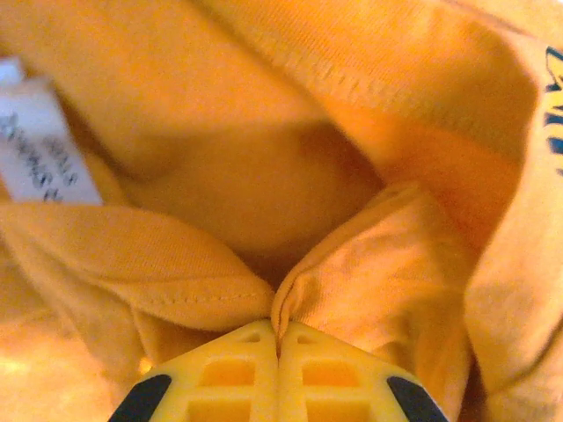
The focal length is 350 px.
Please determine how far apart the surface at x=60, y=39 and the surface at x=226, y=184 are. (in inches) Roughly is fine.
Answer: 2 in
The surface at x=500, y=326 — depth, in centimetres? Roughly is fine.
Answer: 9 cm
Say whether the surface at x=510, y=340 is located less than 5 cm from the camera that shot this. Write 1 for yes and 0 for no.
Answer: 0
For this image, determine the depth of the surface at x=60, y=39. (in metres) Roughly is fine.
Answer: 0.09 m
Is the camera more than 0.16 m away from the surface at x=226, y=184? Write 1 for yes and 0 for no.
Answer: 0
